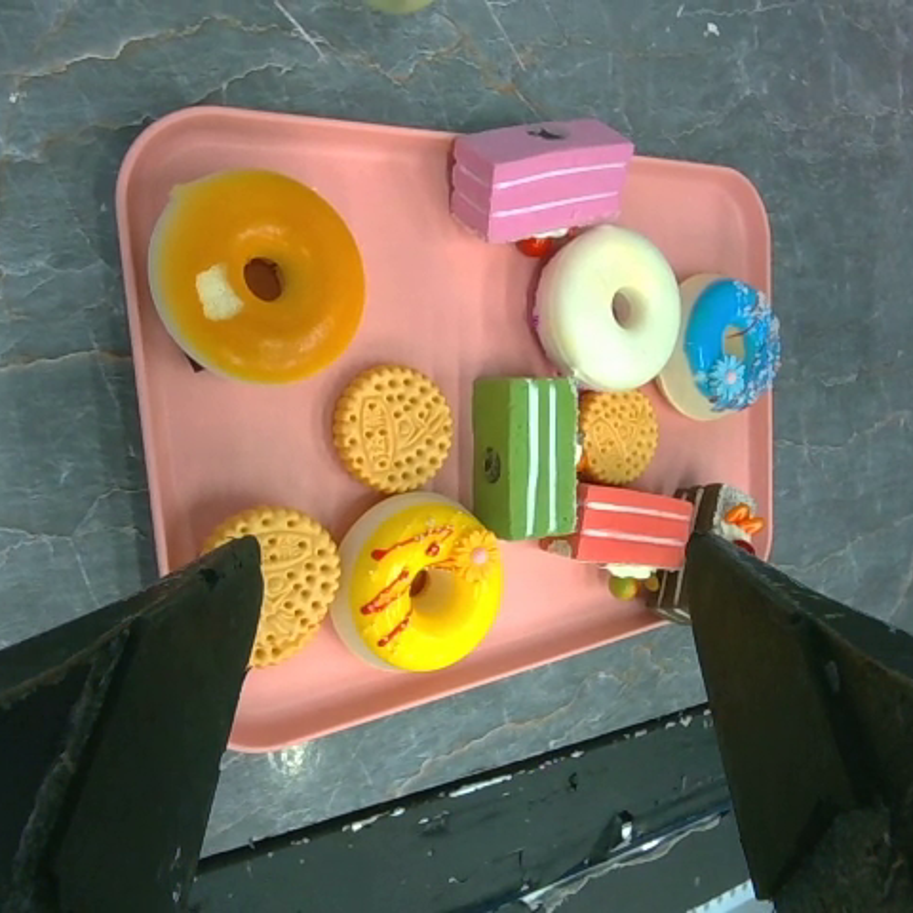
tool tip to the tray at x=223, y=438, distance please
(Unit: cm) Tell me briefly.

My estimate: 14 centimeters.

